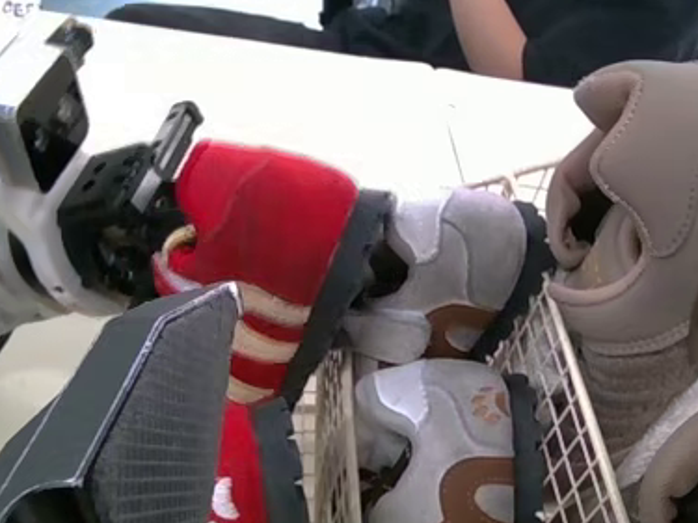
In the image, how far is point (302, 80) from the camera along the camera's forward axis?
72.6 centimetres

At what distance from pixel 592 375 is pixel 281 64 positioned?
0.56 meters

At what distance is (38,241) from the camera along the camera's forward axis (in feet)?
0.89

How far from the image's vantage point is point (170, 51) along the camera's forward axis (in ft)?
2.37

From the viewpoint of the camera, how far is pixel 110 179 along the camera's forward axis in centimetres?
27.6

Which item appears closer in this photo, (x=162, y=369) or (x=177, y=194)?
(x=162, y=369)

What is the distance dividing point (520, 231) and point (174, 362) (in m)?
0.21

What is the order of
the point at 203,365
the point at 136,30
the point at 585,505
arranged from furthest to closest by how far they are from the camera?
the point at 136,30 → the point at 585,505 → the point at 203,365

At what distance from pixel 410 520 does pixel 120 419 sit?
7.56 inches

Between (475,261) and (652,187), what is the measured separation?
0.280 ft

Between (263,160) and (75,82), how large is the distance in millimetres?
82

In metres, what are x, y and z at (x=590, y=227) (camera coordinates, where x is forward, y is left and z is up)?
(0.268, -0.092, 0.012)

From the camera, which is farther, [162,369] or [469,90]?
[469,90]

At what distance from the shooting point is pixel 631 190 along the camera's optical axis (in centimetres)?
20.2

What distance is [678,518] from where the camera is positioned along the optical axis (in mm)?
198

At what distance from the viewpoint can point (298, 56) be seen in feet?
2.51

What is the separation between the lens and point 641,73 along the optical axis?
20.0cm

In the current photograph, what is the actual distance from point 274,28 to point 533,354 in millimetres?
967

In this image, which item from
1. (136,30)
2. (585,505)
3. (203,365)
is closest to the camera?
(203,365)

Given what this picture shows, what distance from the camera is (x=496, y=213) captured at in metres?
0.27

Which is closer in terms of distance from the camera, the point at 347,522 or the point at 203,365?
the point at 203,365

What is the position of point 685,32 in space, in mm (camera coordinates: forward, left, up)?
(918, -444, 303)

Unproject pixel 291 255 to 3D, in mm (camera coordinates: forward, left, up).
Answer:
(247, 19, 1)
